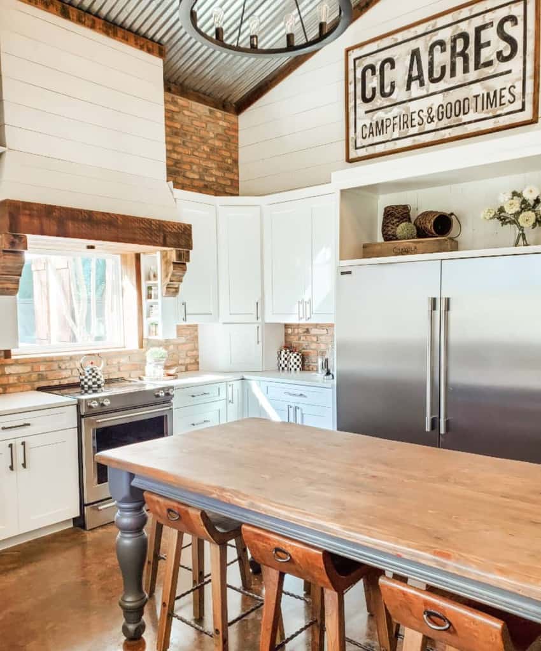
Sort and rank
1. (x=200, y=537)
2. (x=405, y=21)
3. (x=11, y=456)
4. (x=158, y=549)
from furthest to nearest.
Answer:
(x=405, y=21)
(x=11, y=456)
(x=158, y=549)
(x=200, y=537)

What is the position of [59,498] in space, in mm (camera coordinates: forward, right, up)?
(3775, -1478, -1210)

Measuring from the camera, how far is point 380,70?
4504 millimetres

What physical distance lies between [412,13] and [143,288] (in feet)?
10.5

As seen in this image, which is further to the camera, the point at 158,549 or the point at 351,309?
the point at 351,309

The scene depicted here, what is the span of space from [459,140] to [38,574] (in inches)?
165

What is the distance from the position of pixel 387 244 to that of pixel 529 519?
9.03 ft

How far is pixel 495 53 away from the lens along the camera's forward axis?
389cm

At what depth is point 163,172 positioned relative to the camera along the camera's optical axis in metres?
4.61

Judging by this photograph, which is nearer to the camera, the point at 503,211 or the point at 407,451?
the point at 407,451

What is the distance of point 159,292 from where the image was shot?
4.63 meters

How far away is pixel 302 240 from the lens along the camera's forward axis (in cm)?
480

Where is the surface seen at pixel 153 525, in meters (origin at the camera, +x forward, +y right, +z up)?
(2.80, -0.61, -1.04)

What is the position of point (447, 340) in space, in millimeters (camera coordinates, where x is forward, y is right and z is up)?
(3543, 1165, -98)

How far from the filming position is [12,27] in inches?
142

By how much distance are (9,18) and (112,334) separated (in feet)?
8.30

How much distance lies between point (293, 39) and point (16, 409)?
2.77 meters

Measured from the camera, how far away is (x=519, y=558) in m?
1.36

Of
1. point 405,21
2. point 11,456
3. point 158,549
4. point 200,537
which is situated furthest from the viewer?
point 405,21

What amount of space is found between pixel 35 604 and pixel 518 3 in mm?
4887

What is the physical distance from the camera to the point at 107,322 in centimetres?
489

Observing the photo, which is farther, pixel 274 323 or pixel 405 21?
pixel 274 323

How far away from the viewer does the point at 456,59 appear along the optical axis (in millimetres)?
4078
